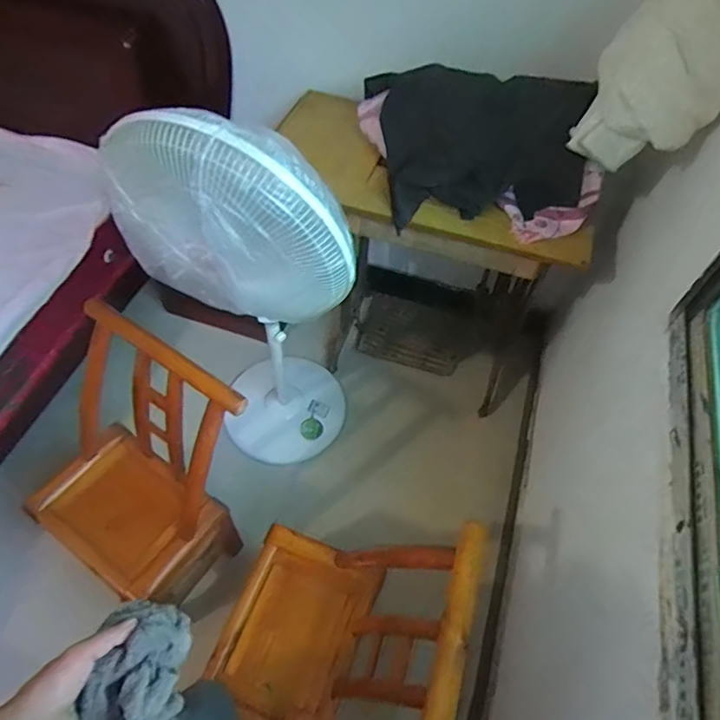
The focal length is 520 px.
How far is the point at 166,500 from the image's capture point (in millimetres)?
1071

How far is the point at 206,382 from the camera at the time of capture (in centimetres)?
95.4

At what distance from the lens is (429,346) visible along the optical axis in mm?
1829

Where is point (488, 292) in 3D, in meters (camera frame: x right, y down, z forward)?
(0.407, -0.212, 1.638)

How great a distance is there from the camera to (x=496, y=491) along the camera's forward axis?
1.550 metres

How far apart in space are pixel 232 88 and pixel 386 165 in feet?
2.594

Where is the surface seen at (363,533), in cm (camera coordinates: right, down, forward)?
(1.1, 48.3, 144.9)

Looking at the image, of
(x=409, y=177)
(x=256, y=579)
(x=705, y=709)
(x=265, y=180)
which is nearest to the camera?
(x=705, y=709)

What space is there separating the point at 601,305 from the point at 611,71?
551mm

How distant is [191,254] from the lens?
810 mm

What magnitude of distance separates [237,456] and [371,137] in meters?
0.954

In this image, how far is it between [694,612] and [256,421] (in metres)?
1.218

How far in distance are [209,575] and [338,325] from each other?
83.2 centimetres

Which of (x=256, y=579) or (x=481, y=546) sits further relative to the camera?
(x=256, y=579)

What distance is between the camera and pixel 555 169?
1117 millimetres

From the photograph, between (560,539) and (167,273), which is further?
(560,539)

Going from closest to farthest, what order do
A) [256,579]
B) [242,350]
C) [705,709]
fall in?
[705,709]
[256,579]
[242,350]

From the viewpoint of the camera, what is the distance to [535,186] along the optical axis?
114.3 cm

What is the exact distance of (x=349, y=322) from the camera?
5.817 feet

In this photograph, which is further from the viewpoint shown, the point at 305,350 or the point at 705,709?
the point at 305,350

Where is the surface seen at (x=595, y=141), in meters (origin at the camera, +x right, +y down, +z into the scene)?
(0.435, -0.403, 0.958)

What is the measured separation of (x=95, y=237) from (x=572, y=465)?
129.1 centimetres

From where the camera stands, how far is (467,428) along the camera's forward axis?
65.10 inches
